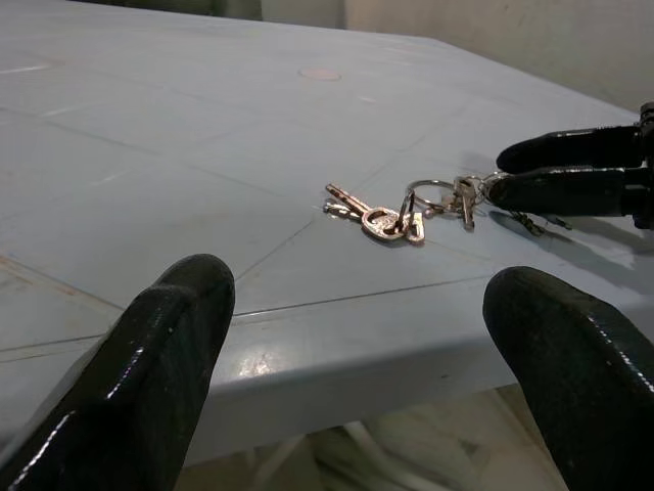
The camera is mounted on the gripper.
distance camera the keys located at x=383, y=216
0.227 m
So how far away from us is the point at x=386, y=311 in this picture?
0.172 m
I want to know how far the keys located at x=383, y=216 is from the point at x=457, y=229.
0.043 m
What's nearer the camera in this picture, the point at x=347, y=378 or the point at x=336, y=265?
The point at x=347, y=378
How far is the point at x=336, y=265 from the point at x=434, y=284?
0.046 m
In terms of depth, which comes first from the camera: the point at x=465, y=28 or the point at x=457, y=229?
The point at x=457, y=229
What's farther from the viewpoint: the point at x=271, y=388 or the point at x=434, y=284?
The point at x=434, y=284
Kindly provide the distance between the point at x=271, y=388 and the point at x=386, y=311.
0.058 m
